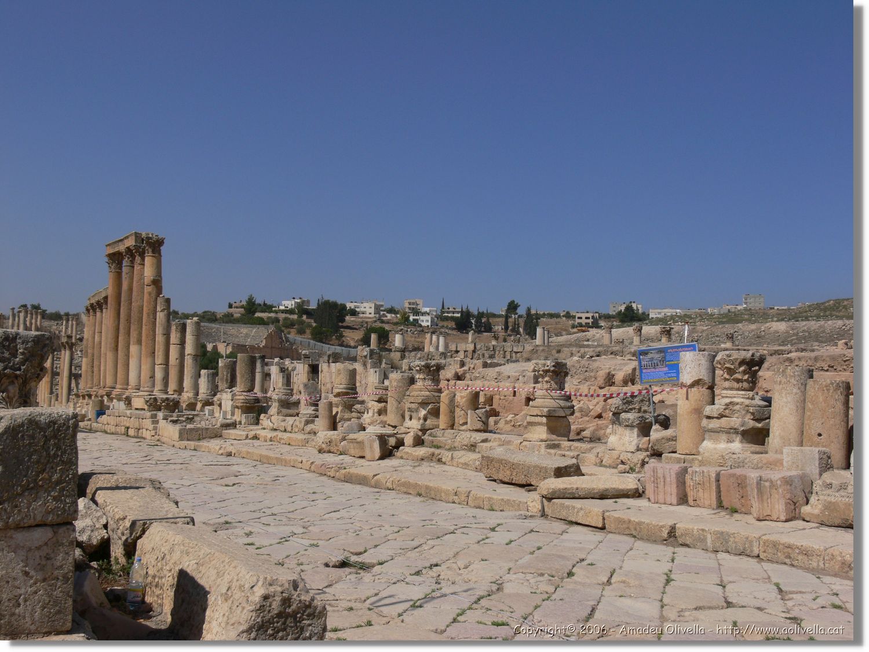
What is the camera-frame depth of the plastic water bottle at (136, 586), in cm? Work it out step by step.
Edges: (138, 556), (134, 610)
Actual size across the line of sight ≈ 32.9 cm
Size in the image = √((138 − 134)² + (610 − 556)²) = 54 px
Focal length ≈ 970 px
Depth = focal length × actual size ÷ size in the image = 970 × 32.9 ÷ 54 = 591.0 cm
